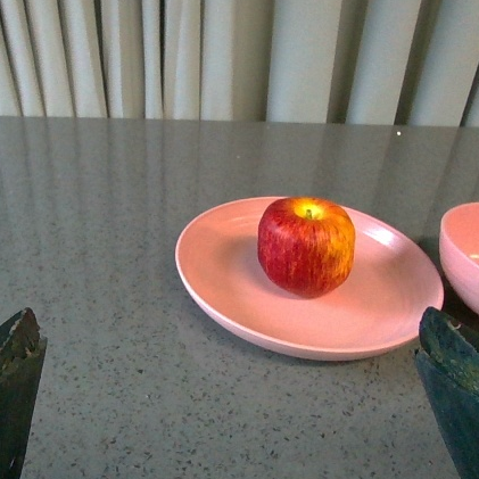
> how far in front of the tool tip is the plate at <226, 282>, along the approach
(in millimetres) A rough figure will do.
Roughly 202mm.
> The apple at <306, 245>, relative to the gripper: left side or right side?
Should be right.
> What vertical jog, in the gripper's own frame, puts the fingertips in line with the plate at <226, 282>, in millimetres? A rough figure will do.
It's 148mm down in the gripper's frame.
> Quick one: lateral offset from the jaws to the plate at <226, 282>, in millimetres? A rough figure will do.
Probably 27mm right.
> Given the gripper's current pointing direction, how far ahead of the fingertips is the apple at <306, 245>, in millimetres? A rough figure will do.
Around 178mm to go.
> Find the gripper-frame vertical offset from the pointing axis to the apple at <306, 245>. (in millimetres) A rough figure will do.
Go 98mm down.
